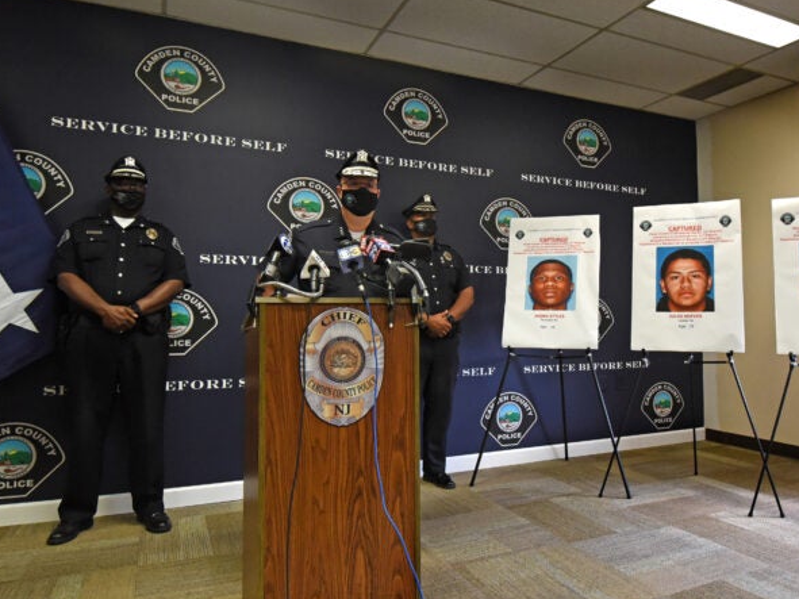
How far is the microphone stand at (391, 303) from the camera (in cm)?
162.0
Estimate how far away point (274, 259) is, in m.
1.65
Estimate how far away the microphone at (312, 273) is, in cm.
155.4
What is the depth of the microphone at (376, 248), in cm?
170.3
